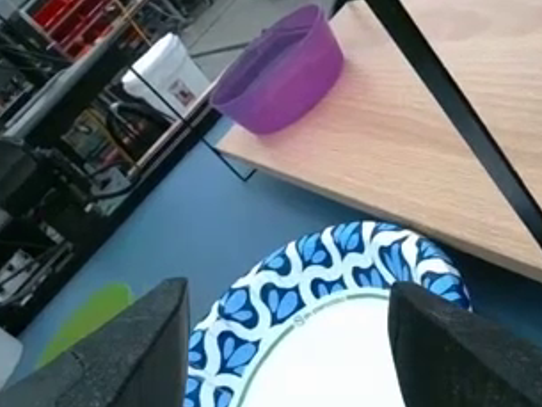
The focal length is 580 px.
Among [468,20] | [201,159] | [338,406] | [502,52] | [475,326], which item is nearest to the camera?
[475,326]

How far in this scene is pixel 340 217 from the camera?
42.1cm

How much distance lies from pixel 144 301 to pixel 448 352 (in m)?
0.047

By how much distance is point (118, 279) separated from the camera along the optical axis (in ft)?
2.036

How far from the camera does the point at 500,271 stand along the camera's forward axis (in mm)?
293

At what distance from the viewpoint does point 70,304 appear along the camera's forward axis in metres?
0.669

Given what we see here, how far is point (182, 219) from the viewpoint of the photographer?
0.625 m

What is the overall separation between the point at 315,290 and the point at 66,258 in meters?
0.503

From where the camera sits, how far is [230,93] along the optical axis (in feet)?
1.688

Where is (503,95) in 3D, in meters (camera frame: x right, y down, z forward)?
(0.121, -0.057, 0.305)

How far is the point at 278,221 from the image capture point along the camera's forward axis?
1.558 ft

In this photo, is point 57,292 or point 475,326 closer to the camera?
point 475,326

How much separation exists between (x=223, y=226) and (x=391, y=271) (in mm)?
271

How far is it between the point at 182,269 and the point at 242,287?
0.197 meters

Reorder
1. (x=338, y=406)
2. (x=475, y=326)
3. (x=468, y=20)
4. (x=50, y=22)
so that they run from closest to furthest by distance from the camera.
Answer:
(x=475, y=326), (x=338, y=406), (x=468, y=20), (x=50, y=22)

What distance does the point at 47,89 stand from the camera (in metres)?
1.301

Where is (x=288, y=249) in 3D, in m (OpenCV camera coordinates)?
(0.010, 0.027, 0.337)

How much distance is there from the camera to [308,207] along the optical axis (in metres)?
0.460

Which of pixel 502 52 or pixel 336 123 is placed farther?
pixel 336 123

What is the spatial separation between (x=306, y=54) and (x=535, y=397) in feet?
1.349

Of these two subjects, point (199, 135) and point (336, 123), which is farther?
point (199, 135)

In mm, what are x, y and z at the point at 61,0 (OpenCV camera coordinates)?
(-1612, -1553, 4279)

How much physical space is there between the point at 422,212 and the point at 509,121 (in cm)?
6.2
